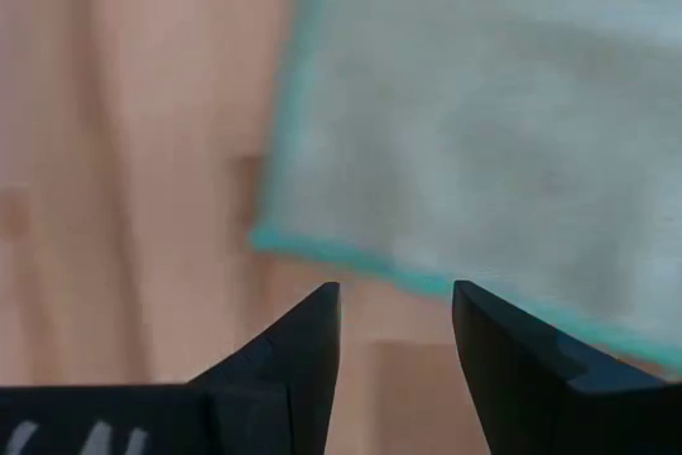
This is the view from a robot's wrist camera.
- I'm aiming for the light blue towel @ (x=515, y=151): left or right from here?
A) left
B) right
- B
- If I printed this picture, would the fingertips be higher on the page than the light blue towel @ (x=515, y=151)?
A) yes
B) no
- B
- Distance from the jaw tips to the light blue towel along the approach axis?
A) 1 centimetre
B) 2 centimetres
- B
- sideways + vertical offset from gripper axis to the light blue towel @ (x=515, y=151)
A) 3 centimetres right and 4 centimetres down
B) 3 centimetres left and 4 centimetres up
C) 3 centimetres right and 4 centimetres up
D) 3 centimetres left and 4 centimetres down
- C
